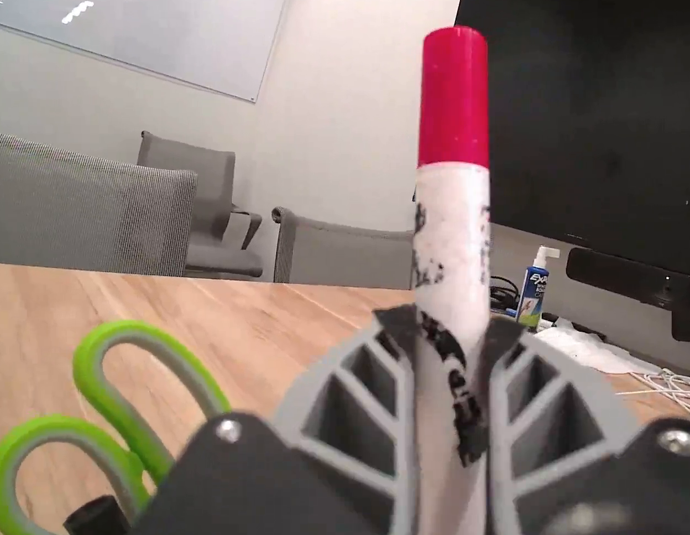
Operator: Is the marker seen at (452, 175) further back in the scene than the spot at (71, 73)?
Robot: No
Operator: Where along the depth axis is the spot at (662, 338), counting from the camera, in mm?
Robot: 1101 millimeters
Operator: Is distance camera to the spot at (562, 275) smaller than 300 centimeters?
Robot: Yes
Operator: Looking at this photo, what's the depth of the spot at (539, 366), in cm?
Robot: 9.9 centimeters
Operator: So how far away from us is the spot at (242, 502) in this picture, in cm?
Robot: 7.4 centimeters
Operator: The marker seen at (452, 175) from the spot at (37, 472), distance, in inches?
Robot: 15.1 inches
